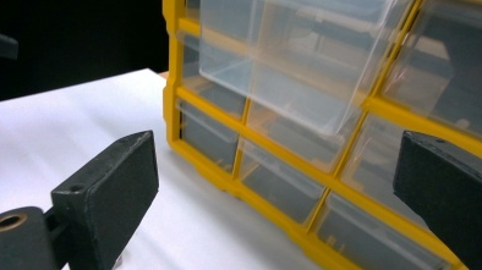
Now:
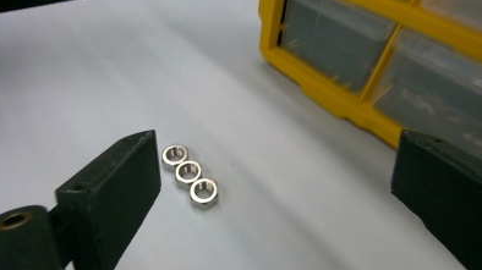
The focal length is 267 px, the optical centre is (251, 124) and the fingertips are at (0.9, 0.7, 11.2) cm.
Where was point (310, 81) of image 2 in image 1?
[199, 165]
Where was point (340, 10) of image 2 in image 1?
[209, 122]
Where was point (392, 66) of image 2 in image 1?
[244, 157]
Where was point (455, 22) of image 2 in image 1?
[263, 136]
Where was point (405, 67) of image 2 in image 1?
[250, 160]
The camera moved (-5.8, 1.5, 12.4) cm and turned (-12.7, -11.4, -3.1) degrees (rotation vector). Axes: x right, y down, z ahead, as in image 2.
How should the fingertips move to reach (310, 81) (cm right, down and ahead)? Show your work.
In image 1: (199, 165)
Lens distortion: small
With the camera's turn undone = (199, 165) rotated by (12.7, 11.4, 3.1) degrees = (253, 104)
Parallax in x = 253 - 310 = -57 px
Pixels from centre = 253 - 251 = 2 px
Depth = (focal length * move right - pixels from centre * move ahead) / parallax = (267 * (-5.8) - 2 * 12.4) / (-57) = (-1548.6 - 24.8) / (-57) = -1573.4 / (-57) = 27.6 cm
Right of the camera = (x - centre x) * depth / focal length = (310 - 251) * 27.6 / 267 = 6.1 cm
Down from the camera = (y - centre y) * depth / focal length = (81 - 124) * 27.6 / 267 = -4.4 cm
From the fingertips = (right, down, depth) - fingertips = (6.1, -4.4, 27.6) - (0.9, 0.7, 11.2) = (5.2, -5.1, 16.4) cm
Between the fingers? no
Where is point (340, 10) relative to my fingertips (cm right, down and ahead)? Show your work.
In image 1: (209, 122)
Lens distortion: small
With the camera's turn undone = (209, 122) rotated by (12.7, 11.4, 3.1) degrees = (264, 61)
Parallax in x = 264 - 340 = -76 px
Pixels from centre = 264 - 251 = 13 px
Depth = (focal length * move right - pixels from centre * move ahead) / parallax = (267 * (-5.8) - 13 * 12.4) / (-76) = (-1548.6 - 161.2) / (-76) = -1709.8 / (-76) = 22.5 cm
Right of the camera = (x - centre x) * depth / focal length = (340 - 251) * 22.5 / 267 = 7.5 cm
Down from the camera = (y - centre y) * depth / focal length = (10 - 124) * 22.5 / 267 = -9.6 cm
From the fingertips = (right, down, depth) - fingertips = (7.5, -9.6, 22.5) - (0.9, 0.7, 11.2) = (6.6, -10.3, 11.3) cm
Between the fingers? no
